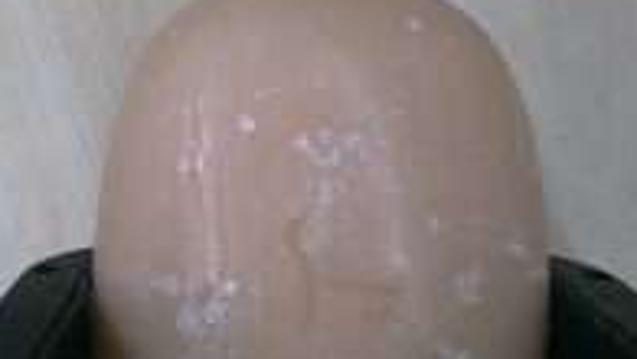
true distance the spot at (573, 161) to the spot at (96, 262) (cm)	10.0
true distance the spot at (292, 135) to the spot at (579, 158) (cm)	9.1
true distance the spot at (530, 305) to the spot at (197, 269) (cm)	3.5
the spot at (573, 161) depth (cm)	14.3
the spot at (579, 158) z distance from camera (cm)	14.4
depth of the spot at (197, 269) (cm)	6.8
